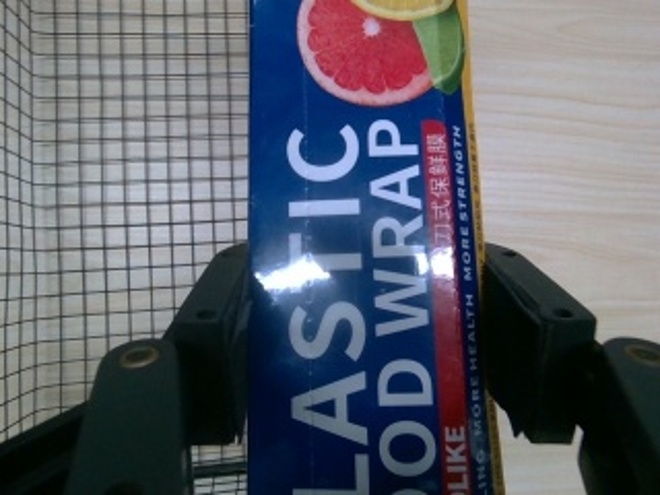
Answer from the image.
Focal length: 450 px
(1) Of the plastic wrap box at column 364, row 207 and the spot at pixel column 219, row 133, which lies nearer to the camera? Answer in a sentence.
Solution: The plastic wrap box at column 364, row 207 is closer.
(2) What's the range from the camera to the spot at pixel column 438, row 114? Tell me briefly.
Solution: About 8.0 centimeters from the camera.
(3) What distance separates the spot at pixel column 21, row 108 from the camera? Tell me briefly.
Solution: Approximately 25.9 centimeters.
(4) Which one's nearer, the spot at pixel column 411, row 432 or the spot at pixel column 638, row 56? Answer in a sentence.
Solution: The spot at pixel column 411, row 432 is nearer.
